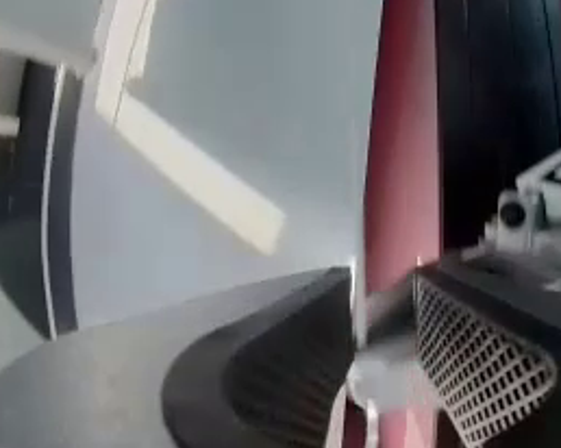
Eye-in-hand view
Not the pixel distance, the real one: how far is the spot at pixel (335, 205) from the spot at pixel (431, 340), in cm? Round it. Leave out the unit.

15

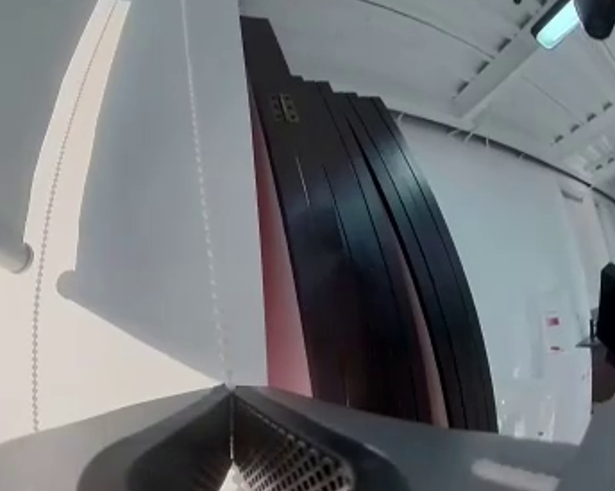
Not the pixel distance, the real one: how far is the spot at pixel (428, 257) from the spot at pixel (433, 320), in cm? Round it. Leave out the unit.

11

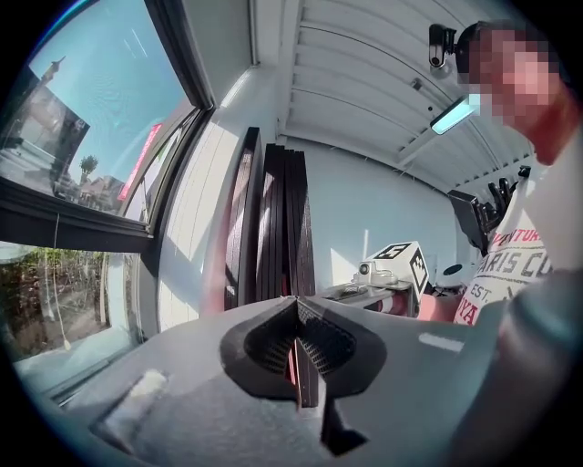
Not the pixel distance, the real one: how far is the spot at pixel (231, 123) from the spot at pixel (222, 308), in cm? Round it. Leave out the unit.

97

